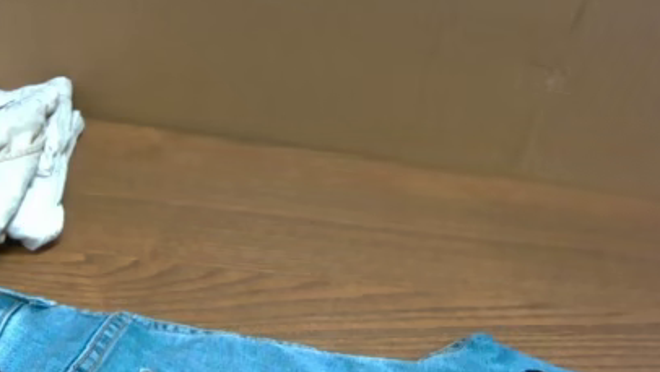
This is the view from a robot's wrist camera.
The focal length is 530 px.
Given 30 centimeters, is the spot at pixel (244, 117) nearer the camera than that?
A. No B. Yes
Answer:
A
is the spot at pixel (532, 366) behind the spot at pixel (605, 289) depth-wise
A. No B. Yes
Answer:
A
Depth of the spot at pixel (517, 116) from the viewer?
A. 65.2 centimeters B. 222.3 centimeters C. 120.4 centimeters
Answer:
A
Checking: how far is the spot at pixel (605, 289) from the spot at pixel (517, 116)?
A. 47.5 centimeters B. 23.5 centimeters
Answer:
B
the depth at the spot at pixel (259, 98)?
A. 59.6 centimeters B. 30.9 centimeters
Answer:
A
